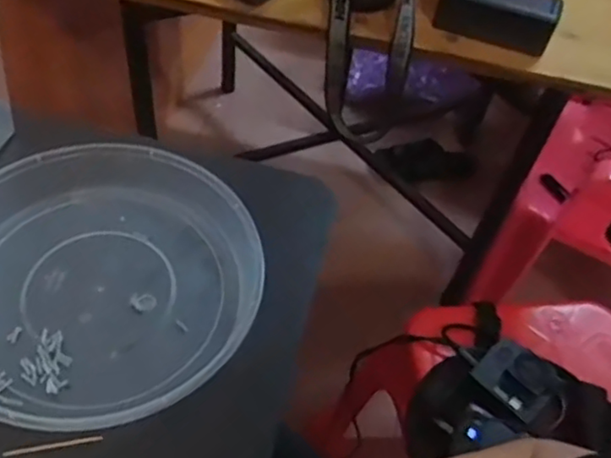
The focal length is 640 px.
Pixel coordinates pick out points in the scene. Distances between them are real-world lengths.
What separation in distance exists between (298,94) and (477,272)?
60.6 cm

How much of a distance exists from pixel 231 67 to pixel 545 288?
100.5cm

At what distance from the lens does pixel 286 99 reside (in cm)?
167.2

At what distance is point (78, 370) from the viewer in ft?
1.393

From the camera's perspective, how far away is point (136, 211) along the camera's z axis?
20.29 inches

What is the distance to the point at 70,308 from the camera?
0.453 metres

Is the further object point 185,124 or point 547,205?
point 185,124

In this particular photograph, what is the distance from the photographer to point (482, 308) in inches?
32.55

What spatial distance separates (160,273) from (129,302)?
3.2cm

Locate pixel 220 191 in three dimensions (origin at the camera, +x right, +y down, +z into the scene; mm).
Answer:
(-68, -30, 499)

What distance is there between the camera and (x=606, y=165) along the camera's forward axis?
996mm

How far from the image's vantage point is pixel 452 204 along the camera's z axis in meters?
1.466

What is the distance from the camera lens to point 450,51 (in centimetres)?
72.4

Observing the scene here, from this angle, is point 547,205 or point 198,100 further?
point 198,100

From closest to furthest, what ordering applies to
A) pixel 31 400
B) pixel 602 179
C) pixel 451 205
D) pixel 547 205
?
1. pixel 31 400
2. pixel 602 179
3. pixel 547 205
4. pixel 451 205

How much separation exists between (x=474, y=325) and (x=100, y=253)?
50.3 cm

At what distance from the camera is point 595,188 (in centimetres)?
103.7

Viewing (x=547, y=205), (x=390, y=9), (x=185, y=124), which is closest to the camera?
(x=390, y=9)

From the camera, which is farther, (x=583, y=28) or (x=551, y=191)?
(x=551, y=191)

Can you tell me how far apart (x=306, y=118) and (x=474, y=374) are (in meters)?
1.045

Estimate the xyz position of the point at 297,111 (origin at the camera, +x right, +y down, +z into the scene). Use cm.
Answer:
(-2.4, -30.8, 167.1)

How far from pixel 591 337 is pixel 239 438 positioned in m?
0.528

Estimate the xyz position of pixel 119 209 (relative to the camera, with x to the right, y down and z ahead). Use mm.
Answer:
(-153, -16, 514)
